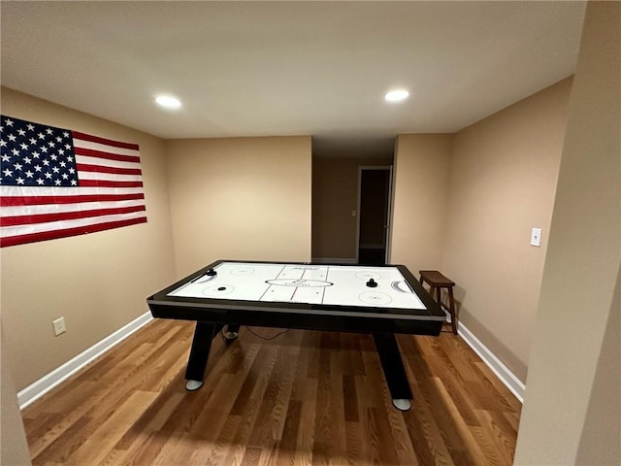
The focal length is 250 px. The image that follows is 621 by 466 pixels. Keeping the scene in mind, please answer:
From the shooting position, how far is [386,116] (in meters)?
2.25

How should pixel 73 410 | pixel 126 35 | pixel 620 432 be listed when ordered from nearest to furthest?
pixel 620 432 < pixel 126 35 < pixel 73 410

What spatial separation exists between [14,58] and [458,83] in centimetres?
251

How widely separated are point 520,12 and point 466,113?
1.30 meters

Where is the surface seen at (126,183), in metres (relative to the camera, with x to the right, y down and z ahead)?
(-1.92, -0.51, 2.56)

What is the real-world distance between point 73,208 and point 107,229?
1.16 feet

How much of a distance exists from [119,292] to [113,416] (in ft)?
4.06

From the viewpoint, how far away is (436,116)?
2229 mm

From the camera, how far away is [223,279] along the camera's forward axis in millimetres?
2117

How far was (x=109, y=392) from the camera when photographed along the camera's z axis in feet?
6.01

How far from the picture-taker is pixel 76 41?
1147mm

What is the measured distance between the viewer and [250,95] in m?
1.77

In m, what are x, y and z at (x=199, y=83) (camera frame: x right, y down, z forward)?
(-0.72, -0.96, 1.59)

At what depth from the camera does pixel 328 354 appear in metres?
2.29

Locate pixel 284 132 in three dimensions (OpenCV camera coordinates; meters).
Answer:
(-0.30, -1.16, 2.84)

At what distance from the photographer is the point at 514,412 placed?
1.67 meters

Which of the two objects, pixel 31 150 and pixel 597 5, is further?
pixel 31 150

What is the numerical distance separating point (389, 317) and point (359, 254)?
4.67 meters

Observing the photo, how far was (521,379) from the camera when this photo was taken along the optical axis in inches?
70.5

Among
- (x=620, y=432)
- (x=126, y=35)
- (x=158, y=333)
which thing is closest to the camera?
(x=620, y=432)

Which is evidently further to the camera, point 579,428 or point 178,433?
point 178,433

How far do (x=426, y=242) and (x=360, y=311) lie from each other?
1.96 meters
